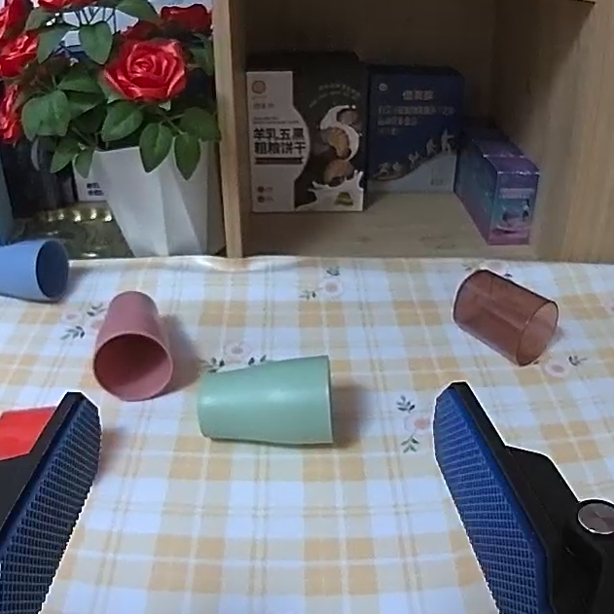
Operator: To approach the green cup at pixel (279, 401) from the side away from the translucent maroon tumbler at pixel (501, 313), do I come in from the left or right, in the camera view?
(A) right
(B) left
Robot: (B) left
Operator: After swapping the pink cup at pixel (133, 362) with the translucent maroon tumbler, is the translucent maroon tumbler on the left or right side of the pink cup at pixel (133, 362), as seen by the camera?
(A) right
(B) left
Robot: (B) left
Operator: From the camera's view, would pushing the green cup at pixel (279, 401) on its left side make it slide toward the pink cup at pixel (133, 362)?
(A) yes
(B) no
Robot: (B) no
